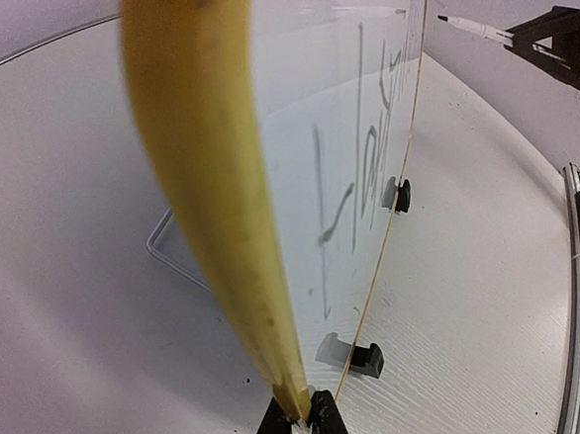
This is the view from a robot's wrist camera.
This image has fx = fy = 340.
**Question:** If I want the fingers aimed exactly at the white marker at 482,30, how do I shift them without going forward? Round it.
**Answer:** Move 12 cm to the right and 14 cm up.

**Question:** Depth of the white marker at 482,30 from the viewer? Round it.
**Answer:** The camera is 19 cm from the white marker at 482,30.

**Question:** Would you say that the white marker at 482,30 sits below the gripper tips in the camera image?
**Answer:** No.

